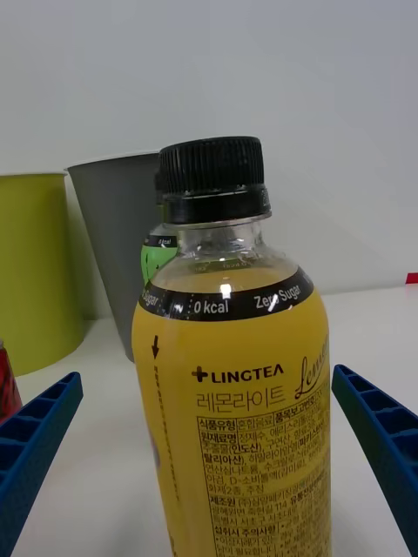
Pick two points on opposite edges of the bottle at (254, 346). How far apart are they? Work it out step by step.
True size ≈ 5.6 cm
Opposite edges: (133, 347), (327, 346)
Apparent size = sqrt((327 - 133)^2 + (347 - 346)^2) = 194 px
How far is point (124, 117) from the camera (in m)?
0.460
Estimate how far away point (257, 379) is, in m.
0.084
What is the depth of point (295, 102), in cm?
46.1
